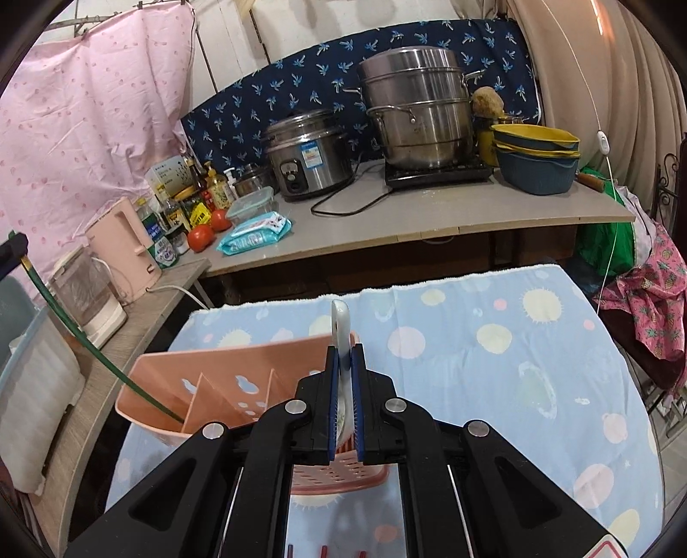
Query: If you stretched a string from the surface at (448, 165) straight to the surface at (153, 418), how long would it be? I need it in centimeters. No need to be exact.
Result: Roughly 72 centimeters
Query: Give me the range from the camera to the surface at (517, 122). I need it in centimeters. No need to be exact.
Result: Roughly 55 centimeters
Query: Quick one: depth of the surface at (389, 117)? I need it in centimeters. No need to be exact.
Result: Roughly 53 centimeters
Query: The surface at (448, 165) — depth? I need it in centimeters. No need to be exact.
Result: Roughly 58 centimeters
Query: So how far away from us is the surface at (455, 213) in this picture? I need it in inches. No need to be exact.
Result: Roughly 19 inches
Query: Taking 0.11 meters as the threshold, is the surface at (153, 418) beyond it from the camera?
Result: Yes
